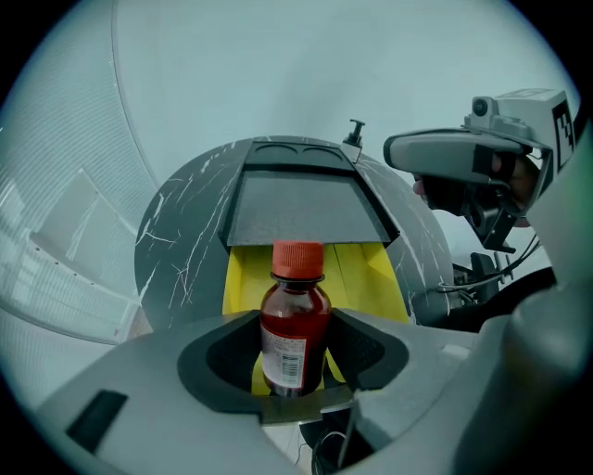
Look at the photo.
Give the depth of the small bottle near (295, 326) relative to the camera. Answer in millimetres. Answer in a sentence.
From where the picture was taken, the small bottle near (295, 326) is about 70 mm away.
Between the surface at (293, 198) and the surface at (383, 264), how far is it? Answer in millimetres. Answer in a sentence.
From the surface at (383, 264) to the surface at (293, 198) it is 152 mm.
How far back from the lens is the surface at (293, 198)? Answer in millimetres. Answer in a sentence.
The surface at (293, 198) lies at roughly 188 mm from the camera.
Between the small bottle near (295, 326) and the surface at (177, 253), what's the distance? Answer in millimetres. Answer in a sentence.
As the crow flies, the small bottle near (295, 326) to the surface at (177, 253) is 223 mm.
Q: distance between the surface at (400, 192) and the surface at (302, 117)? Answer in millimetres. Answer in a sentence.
Between the surface at (400, 192) and the surface at (302, 117), the distance is 510 mm.
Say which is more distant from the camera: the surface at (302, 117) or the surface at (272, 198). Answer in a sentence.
Of the surface at (302, 117) and the surface at (272, 198), the more remote from the camera is the surface at (302, 117).
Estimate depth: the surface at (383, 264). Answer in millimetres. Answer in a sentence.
From where the picture was taken, the surface at (383, 264) is about 167 mm away.
